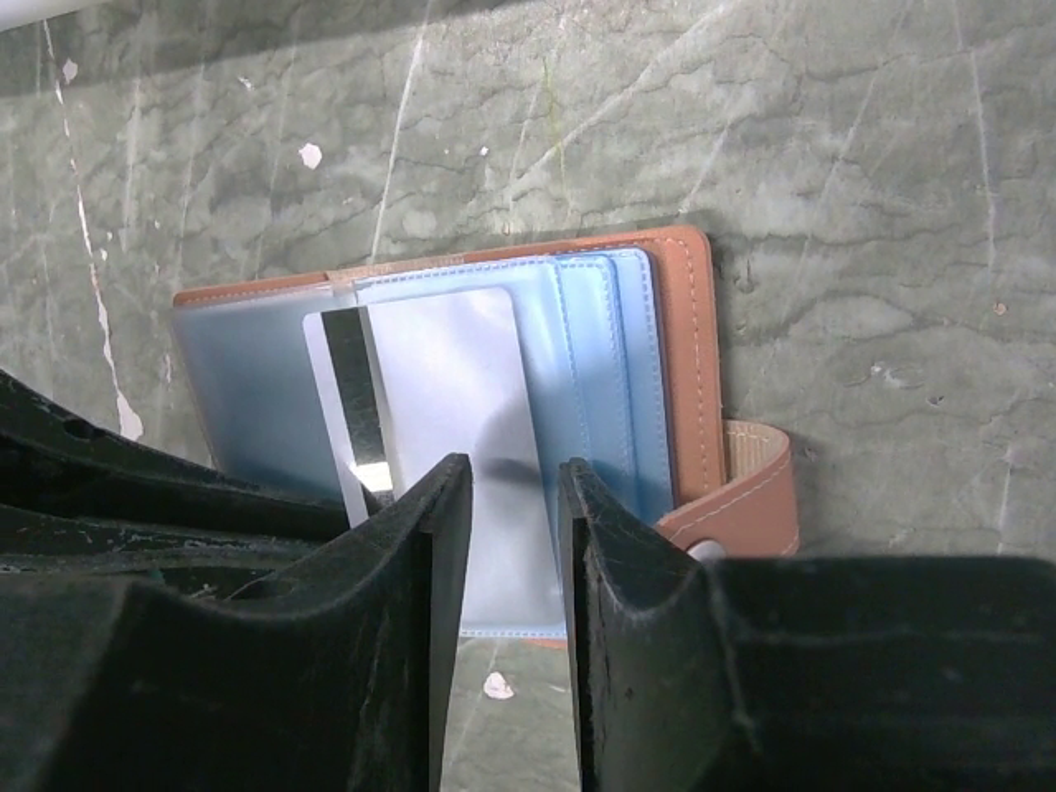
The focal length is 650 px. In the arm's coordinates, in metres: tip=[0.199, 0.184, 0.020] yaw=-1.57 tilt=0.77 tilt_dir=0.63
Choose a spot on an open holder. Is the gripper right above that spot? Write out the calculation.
Open holder: pixel (685, 330)
Spot straight below the gripper: (527, 464)
Gap right in the picture ≈ 0.033 m
Gap up in the picture ≈ 0.033 m
Picture right, in the arm's axes = (cos(yaw), sin(yaw)) = (cos(-1.57), sin(-1.57)) = (0.001, -1.000)
Picture up, in the arm's axes = (-sin(yaw), cos(yaw)) = (1.000, 0.001)
Move = gap right × picture right + gap up × picture up = 0.033 × (0.001, -1.000) + 0.033 × (1.000, 0.001) = (0.033, -0.033) m
Goal = tip + move = (0.199, 0.184) + (0.033, -0.033) = (0.232, 0.151) m
Distance to move = √(0.033² + (-0.033)²) = 0.047 m
Lined up (within 0.02 m)? 0.047 ≥ 0.02, so no
